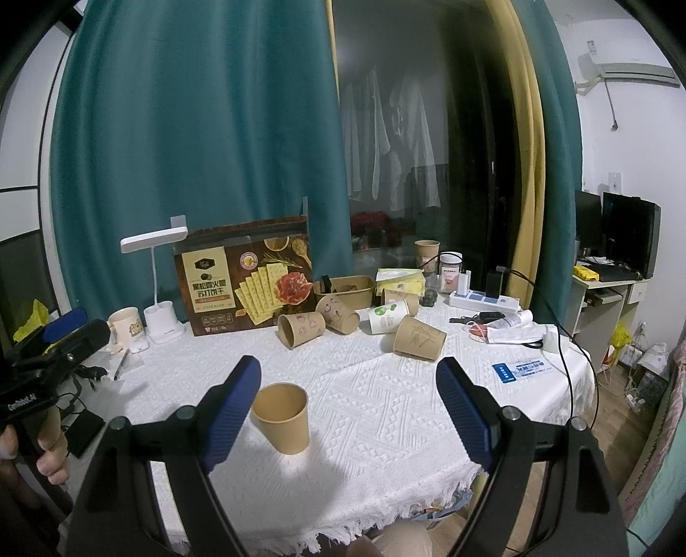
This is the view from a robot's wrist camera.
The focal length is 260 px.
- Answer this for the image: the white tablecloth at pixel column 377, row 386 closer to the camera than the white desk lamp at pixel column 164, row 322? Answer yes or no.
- yes
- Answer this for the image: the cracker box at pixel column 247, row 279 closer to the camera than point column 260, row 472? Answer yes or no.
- no
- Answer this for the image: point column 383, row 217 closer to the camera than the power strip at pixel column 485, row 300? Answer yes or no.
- no
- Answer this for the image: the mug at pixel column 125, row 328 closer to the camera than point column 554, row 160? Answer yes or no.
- yes
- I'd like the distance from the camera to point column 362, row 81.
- 99.9 centimeters, roughly.
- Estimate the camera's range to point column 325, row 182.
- Roughly 64.5 centimeters from the viewpoint.
